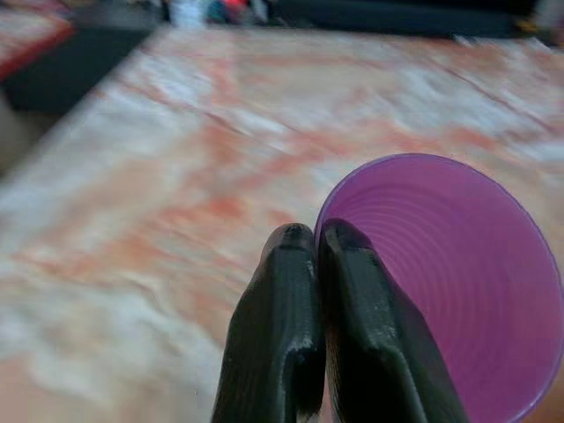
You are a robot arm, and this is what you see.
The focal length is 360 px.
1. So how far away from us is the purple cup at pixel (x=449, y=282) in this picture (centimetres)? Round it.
It's roughly 13 cm from the lens.
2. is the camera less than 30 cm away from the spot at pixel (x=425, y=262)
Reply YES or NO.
YES
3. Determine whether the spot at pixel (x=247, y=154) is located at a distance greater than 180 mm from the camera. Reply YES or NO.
YES
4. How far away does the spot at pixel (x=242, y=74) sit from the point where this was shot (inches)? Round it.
20 in, roughly.
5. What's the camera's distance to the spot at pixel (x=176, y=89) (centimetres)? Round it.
About 47 cm from the camera.
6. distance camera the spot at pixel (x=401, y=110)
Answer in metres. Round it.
Maybe 0.45 m.
